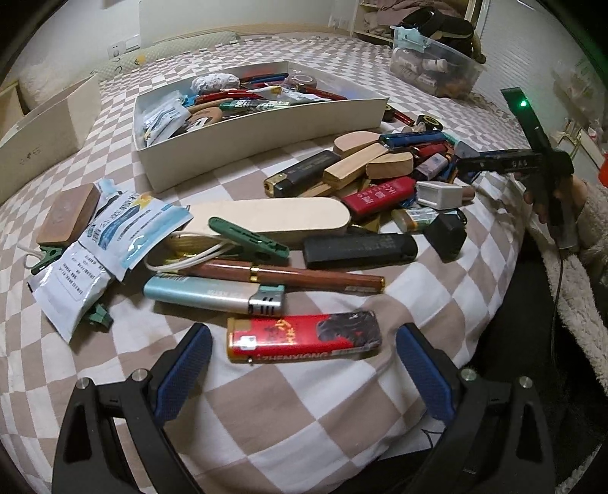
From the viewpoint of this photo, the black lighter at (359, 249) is 14 cm away.
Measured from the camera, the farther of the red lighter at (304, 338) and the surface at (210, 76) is the surface at (210, 76).
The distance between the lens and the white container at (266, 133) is 20 cm.
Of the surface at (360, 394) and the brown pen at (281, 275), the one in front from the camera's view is the surface at (360, 394).
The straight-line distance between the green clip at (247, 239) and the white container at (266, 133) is 13 cm.
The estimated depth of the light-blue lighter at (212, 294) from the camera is 12 cm.
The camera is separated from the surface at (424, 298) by 13 cm.
